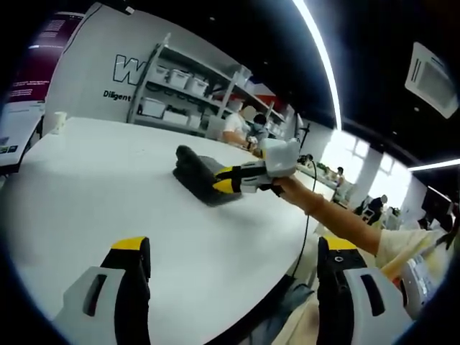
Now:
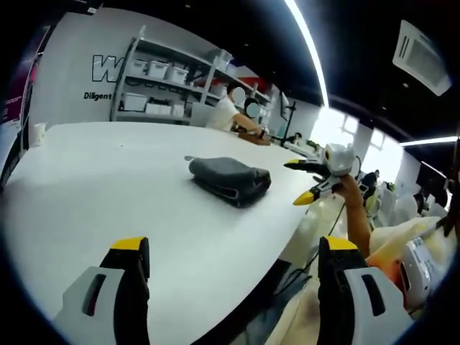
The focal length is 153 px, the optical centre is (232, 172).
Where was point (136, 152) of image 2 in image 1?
[157, 158]
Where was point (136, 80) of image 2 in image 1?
[156, 86]
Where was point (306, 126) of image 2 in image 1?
[318, 148]
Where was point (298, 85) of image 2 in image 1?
[313, 107]
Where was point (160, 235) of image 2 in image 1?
[185, 238]
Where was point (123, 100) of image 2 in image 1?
[142, 104]
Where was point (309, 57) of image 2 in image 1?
[325, 79]
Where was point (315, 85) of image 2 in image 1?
[330, 107]
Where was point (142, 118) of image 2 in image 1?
[159, 124]
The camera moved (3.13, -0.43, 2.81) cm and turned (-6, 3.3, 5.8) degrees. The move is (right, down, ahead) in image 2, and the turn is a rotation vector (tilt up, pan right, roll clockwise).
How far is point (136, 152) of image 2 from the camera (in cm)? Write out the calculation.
Match in image 1: (157, 158)
Lens distortion: too large to triangulate
Depth by eye ≈ 45.6 cm
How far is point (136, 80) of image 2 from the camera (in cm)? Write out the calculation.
Match in image 1: (156, 86)
Lens distortion: too large to triangulate
Depth by eye ≈ 187.6 cm
